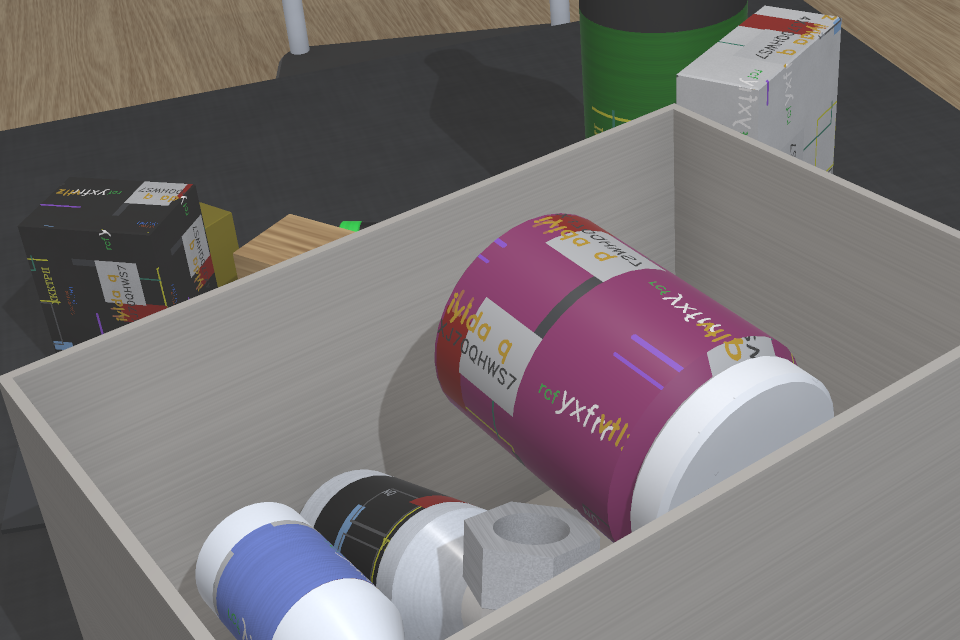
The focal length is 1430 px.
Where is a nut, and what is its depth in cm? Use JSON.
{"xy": [518, 564], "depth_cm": 43.7}
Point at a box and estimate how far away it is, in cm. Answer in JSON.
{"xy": [115, 254], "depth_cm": 72.3}
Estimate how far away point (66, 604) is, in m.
0.629
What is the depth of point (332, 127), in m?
1.018
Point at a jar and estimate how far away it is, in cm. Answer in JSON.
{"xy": [614, 373], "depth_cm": 44.3}
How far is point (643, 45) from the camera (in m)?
0.719
